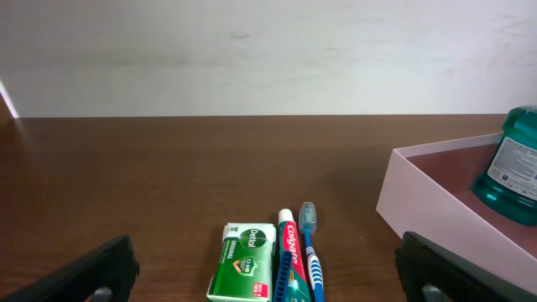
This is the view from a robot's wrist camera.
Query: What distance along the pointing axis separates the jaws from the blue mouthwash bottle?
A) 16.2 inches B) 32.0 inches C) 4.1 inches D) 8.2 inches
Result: D
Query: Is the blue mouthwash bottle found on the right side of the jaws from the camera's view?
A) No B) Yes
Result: B
